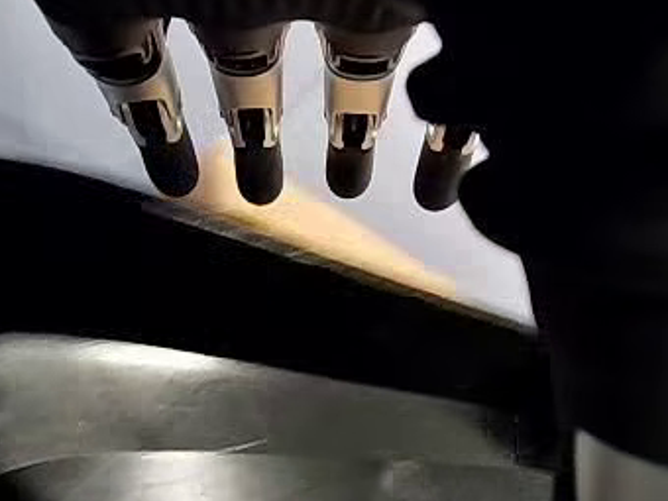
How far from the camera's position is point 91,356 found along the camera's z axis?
168 mm

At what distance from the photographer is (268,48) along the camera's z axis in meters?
0.138

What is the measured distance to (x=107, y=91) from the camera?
0.131 metres

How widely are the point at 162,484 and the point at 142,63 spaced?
0.362 feet

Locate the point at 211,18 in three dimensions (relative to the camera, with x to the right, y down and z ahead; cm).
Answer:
(-1.8, -3.3, 9.3)

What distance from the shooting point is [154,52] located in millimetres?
126

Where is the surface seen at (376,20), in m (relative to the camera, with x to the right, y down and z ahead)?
(0.006, -0.033, 0.095)

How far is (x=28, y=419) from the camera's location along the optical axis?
0.513 feet

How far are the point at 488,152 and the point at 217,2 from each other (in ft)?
0.145

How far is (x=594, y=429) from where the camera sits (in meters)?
0.070

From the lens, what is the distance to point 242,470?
17.4cm

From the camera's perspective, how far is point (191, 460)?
0.556 feet

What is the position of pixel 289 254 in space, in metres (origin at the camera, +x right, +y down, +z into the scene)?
(-0.013, 0.001, 0.183)

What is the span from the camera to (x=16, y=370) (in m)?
0.159
